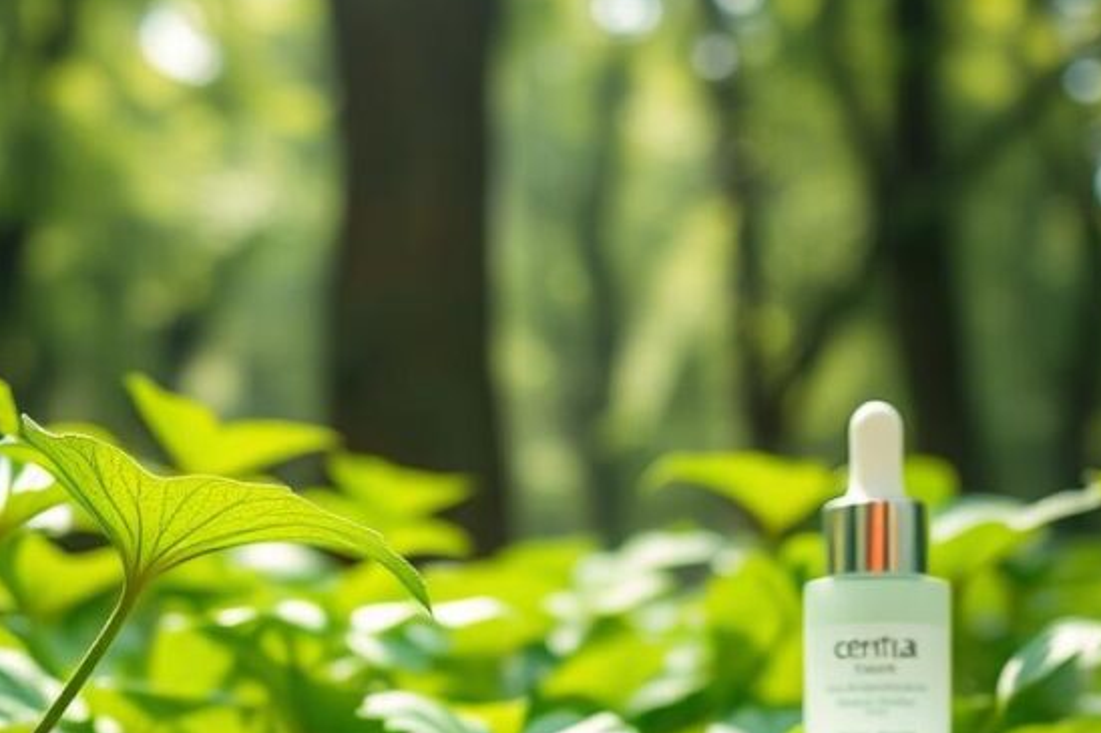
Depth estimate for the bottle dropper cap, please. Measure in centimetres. Estimated at 58.8 cm.
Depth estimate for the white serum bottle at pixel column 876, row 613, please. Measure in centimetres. Estimated at 57.7 cm.
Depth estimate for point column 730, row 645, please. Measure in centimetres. Estimated at 78.2 cm.
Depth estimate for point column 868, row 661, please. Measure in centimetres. Estimated at 57.5 cm.
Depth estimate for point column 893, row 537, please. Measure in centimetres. Estimated at 58.5 cm.
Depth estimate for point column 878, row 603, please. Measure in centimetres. Estimated at 57.8 cm.
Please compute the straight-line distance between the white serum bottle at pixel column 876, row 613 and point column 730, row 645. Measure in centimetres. It's about 20.5 cm.
